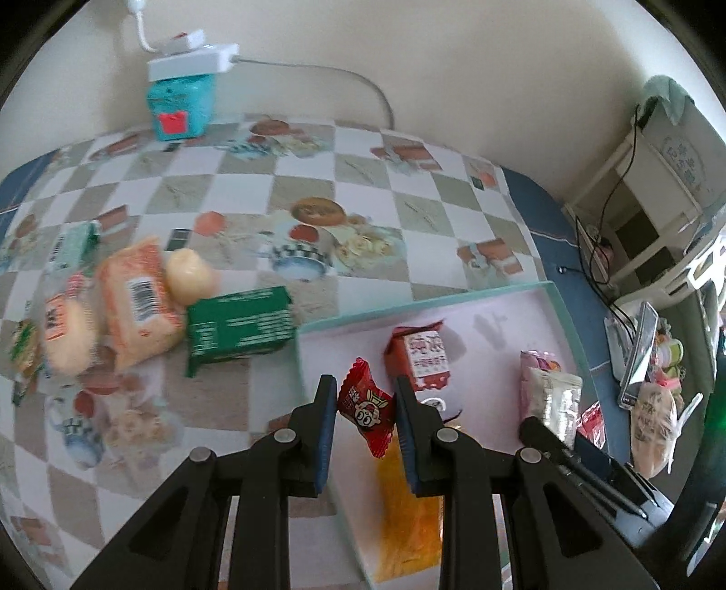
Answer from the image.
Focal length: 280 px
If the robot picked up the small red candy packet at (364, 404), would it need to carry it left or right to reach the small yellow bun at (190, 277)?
Left
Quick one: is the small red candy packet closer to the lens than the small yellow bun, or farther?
Closer
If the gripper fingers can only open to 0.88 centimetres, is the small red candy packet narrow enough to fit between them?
No
